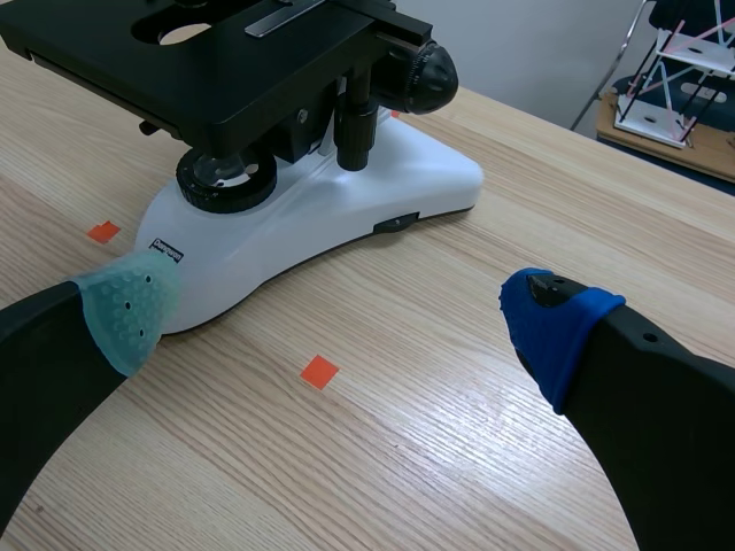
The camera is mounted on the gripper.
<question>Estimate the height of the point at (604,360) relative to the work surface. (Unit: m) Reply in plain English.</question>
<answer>Measured up from the work surface, the point at (604,360) is at 0.218 meters.</answer>
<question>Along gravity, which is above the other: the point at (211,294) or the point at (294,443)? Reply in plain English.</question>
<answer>Of the point at (211,294) and the point at (294,443), the point at (211,294) is higher.</answer>
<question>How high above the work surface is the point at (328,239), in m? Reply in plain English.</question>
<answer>Measured up from the work surface, the point at (328,239) is at 0.026 meters.</answer>
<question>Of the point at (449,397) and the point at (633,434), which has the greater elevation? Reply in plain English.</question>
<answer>The one that's higher is the point at (633,434).</answer>
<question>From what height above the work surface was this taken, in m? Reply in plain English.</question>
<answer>The lens's height over the work surface is 0.294 meters.</answer>
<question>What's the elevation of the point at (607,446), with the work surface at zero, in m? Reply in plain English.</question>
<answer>Relative to the work surface, the height of the point at (607,446) is 0.208 meters.</answer>
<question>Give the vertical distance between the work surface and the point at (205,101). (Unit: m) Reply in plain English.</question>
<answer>Measured up from the work surface, the point at (205,101) is at 0.185 meters.</answer>
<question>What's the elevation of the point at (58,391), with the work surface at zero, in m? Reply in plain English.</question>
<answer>Relative to the work surface, the height of the point at (58,391) is 0.205 meters.</answer>
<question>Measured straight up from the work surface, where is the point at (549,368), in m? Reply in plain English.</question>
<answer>The point at (549,368) is 0.202 meters above the work surface.</answer>
